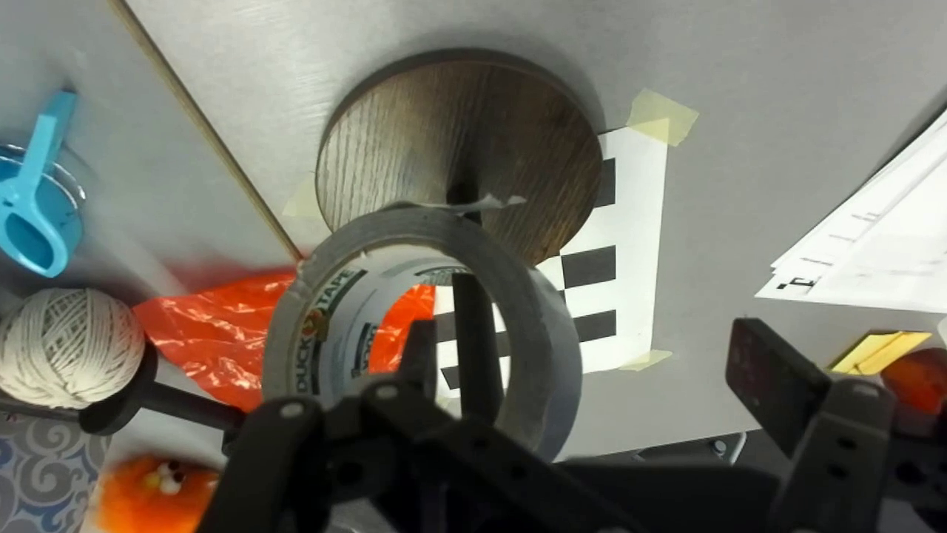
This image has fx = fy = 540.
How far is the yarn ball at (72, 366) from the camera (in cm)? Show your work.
Physical size: about 7.6 cm
Edge pixels: (72, 289), (72, 408)
Apparent size = 408 - 289 = 119 px
Depth = focal length * physical size / apparent size = 540 * 7.6 / 119 = 34.5 cm
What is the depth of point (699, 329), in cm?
48.4
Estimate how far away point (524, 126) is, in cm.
29.4
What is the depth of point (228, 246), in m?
0.35
